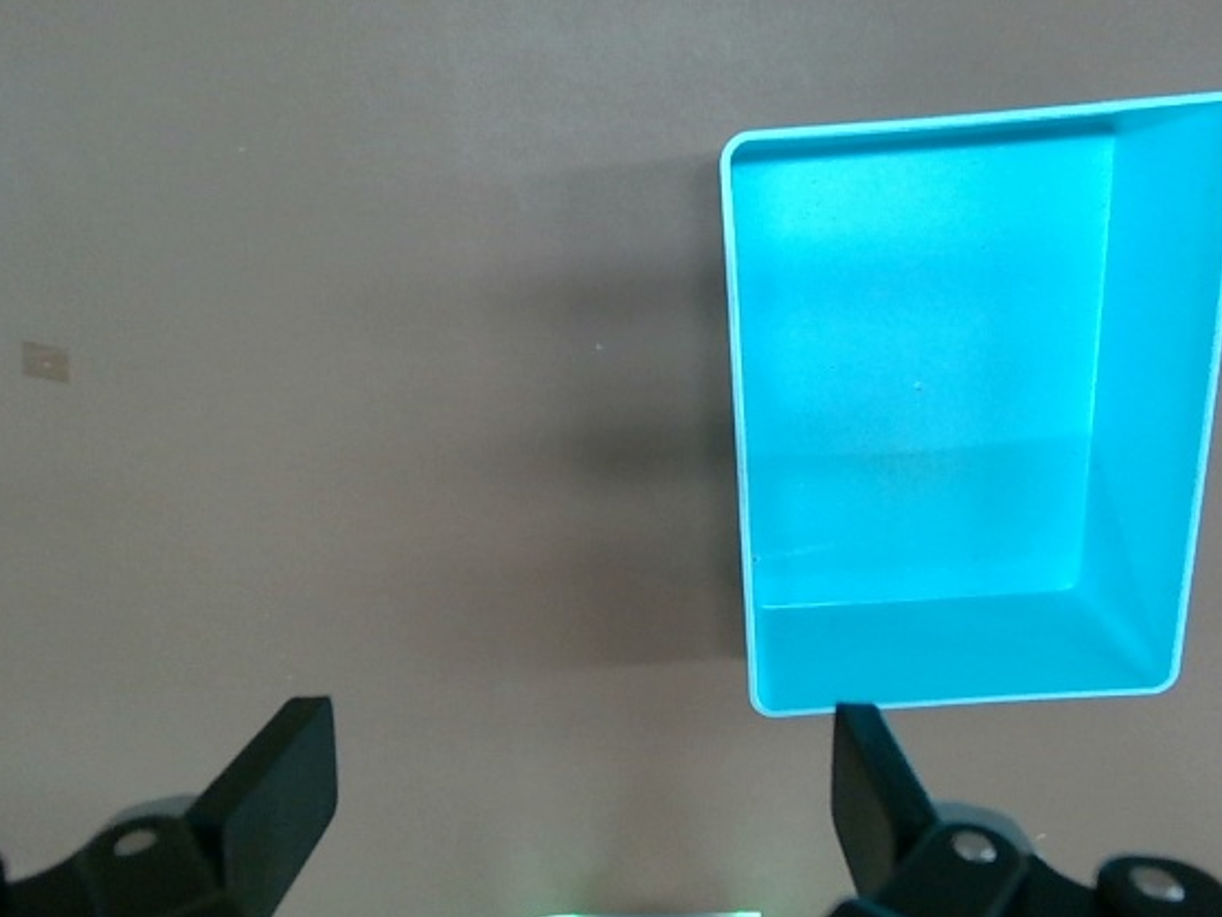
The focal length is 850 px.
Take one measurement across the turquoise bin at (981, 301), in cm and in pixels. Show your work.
Real size ≈ 25.5 cm
Opposite edges: (736, 418), (1214, 391)
Size in the image = √((1214 - 736)² + (418 - 391)²) = 479 px
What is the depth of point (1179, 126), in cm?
41.9
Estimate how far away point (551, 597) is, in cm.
57.8
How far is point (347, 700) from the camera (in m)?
0.61
